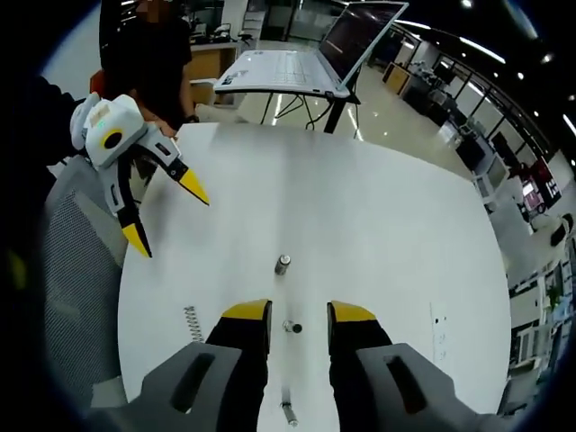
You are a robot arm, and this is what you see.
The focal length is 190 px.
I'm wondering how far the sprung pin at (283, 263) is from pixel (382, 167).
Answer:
37.4 cm
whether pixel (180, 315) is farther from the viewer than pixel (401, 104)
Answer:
no
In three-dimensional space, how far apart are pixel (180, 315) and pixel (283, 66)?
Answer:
53.7 cm
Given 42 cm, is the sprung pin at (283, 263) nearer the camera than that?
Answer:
yes
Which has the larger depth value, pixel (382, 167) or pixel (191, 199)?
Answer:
pixel (382, 167)
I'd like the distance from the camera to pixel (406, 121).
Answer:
260.0 cm
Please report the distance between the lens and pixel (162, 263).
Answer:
23.4 cm
